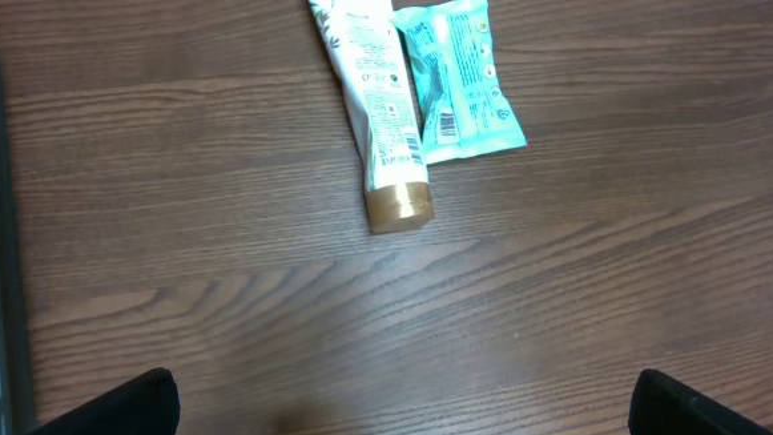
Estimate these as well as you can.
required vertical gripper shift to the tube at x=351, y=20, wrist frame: Up: 79 mm
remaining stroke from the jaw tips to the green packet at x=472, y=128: 272 mm
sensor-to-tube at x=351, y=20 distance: 332 mm
